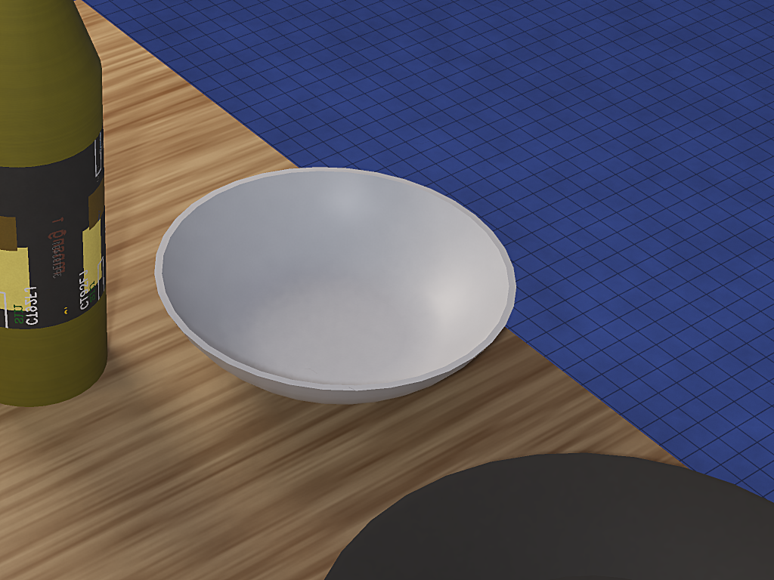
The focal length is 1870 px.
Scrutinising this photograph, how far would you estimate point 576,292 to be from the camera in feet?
6.979

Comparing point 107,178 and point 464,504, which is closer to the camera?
point 464,504

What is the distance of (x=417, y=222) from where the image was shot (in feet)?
2.662

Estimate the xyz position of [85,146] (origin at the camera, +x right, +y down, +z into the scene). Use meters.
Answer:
(-0.109, -0.052, 0.676)

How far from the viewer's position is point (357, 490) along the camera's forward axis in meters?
0.713

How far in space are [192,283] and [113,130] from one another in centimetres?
14.8

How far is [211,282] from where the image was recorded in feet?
2.572

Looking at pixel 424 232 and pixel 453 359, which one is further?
pixel 424 232

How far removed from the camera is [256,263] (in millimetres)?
803

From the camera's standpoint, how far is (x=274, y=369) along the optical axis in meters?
0.758

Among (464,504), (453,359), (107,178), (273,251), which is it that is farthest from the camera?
(107,178)

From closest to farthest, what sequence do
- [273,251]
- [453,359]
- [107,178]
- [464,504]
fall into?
1. [464,504]
2. [453,359]
3. [273,251]
4. [107,178]

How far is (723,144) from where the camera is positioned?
2.394 m

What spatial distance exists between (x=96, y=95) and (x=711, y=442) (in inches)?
53.84

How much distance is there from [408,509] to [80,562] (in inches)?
4.72

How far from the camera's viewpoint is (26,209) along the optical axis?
0.676 m

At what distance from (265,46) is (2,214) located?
1.843 m

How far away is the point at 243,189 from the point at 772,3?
202.7 centimetres

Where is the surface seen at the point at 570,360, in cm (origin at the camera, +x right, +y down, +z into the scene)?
(20.0, 7.7, 203.2)

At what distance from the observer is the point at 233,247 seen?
2.621ft

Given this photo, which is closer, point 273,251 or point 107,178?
point 273,251

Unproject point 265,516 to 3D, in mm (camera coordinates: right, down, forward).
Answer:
(-45, 85, 698)

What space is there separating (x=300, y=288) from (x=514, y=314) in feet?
4.261
